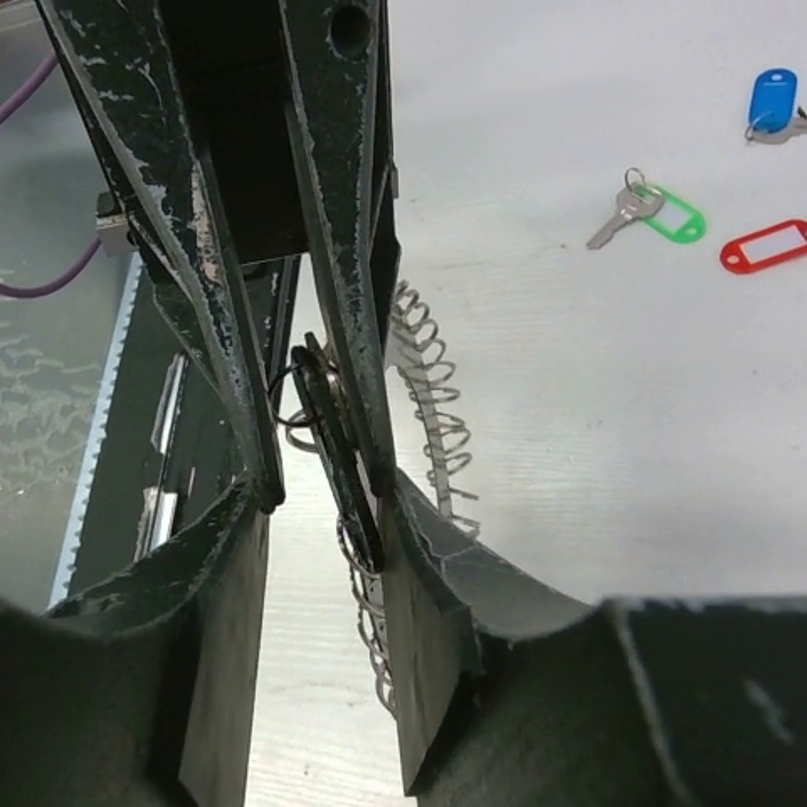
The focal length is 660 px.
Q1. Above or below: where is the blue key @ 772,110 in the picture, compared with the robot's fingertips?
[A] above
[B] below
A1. A

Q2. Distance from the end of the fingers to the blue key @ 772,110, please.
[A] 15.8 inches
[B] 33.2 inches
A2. A

